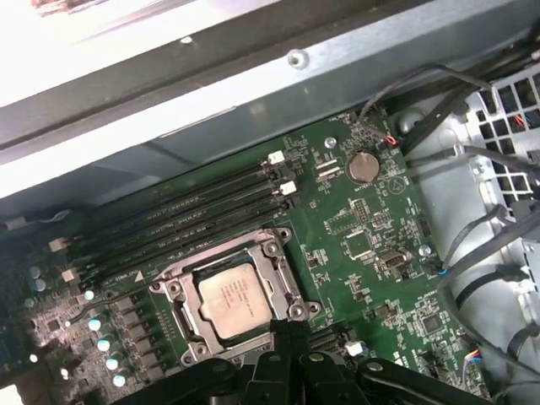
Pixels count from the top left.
does the cpu sit further than 150 millimetres away from the lens

yes

What depth would a depth sensor at the camera report for pixel column 132, row 290?

It's roughly 228 millimetres from the lens.

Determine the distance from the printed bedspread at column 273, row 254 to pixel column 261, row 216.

I can't answer that: there isn't a printed bedspread in the photo.

